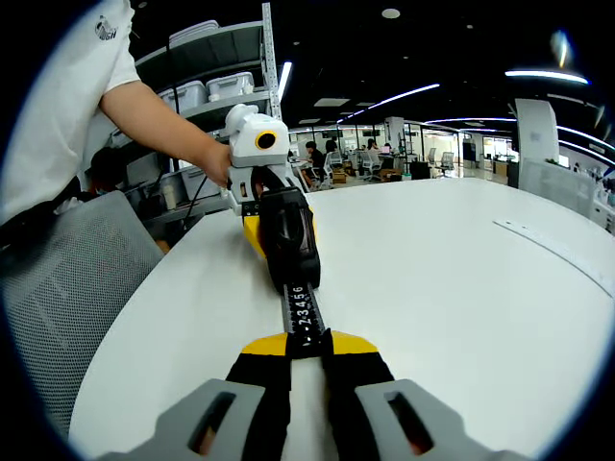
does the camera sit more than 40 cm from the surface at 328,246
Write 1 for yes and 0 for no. 0
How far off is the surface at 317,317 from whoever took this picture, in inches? About 5.0 in
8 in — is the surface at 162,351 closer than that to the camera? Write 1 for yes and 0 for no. 1
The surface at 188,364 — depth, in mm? About 104 mm
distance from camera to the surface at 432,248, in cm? About 21.2 cm
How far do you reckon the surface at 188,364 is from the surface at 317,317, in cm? About 10.1 cm
